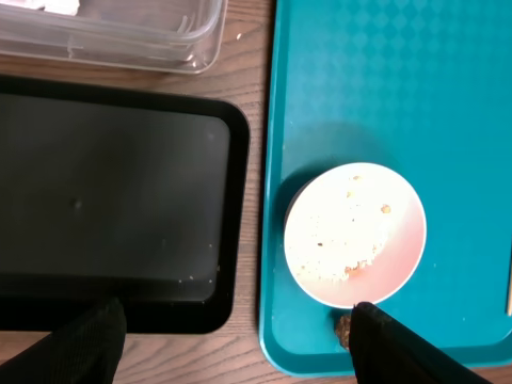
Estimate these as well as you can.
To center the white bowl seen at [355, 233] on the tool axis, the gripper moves 0.105 meters right and 0.096 meters down.
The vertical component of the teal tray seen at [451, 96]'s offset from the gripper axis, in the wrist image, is 0.012 meters up.
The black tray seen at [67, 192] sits 0.239 meters from the gripper's fingertips.
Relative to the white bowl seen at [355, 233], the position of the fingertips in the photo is lower.
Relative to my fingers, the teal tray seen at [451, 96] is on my right.
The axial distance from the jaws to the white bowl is 0.193 meters.
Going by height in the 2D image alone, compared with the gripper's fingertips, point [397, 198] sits higher.
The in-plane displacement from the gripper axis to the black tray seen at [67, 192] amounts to 0.141 meters left and 0.053 meters down.
